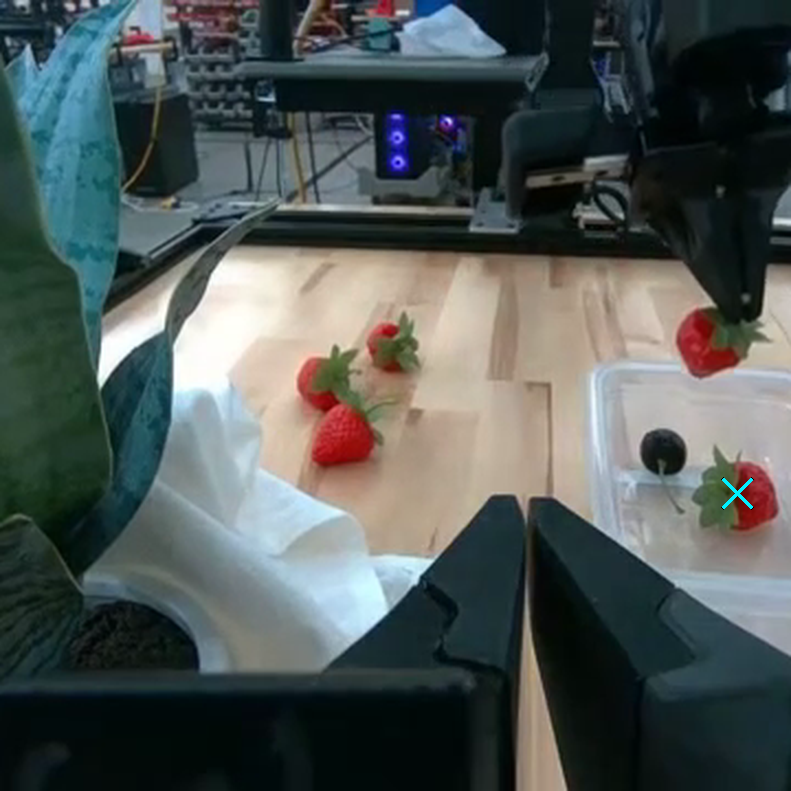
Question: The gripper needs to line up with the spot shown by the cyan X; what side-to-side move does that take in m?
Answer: right by 0.126 meters

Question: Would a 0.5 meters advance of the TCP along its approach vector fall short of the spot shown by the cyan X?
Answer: no

